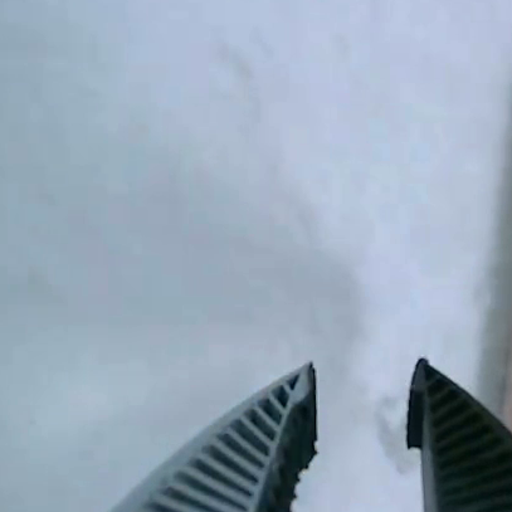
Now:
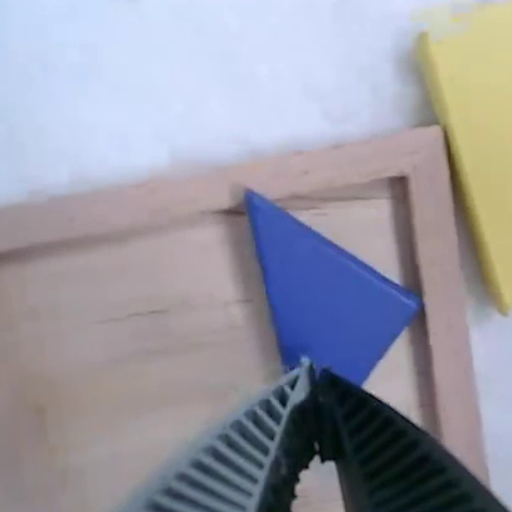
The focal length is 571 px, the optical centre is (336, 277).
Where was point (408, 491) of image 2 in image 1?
on the gripper
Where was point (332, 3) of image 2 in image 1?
out of view
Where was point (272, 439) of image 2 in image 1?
on the gripper
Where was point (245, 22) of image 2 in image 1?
out of view
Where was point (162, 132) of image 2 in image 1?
out of view
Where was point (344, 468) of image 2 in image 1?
on the gripper
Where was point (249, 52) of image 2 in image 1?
out of view
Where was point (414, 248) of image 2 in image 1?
out of view
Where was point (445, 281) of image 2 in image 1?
out of view
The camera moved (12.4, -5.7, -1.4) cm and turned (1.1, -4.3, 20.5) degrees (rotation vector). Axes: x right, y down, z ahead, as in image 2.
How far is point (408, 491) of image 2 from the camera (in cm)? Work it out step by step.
Same point in image 1: it moves with the camera, so can't triangulate
Depth ≈ 9.3 cm
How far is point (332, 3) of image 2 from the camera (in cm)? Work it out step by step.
Same point in image 1: out of view, so can't triangulate
Depth ≈ 11.5 cm
